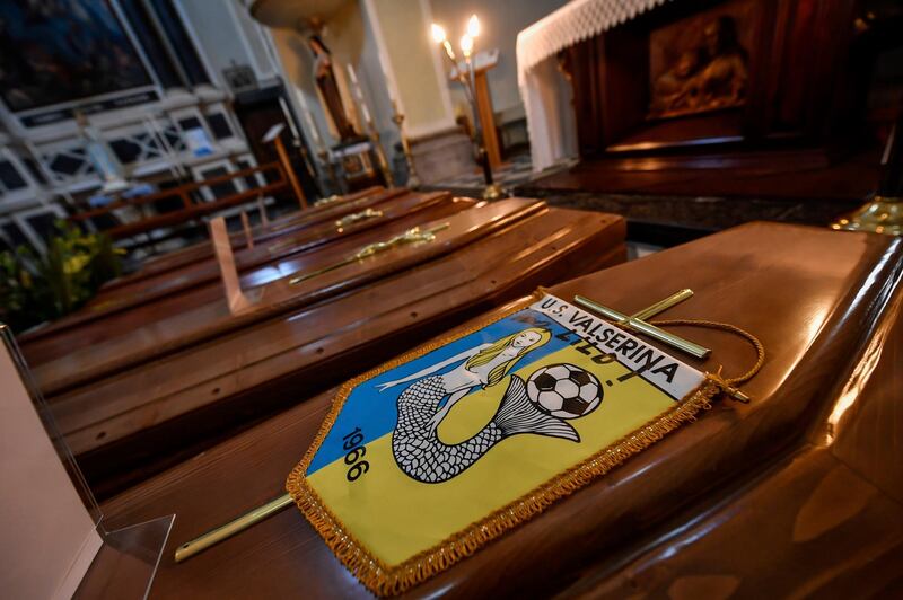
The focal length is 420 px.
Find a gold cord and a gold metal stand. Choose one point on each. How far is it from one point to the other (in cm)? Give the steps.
Gold cord: at (717, 376), depth ≈ 57.3 cm
Gold metal stand: at (405, 147), depth ≈ 382.3 cm
Difference in the image plane ≈ 168.7 cm
Depth difference = 382.3 − 57.3 = 325.0 cm
Total distance = √(difference in the image plane² + depth difference²) = √(168.7² + 325.0²) = 366.2 cm
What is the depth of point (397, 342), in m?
0.899
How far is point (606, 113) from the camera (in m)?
2.695
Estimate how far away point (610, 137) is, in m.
2.759
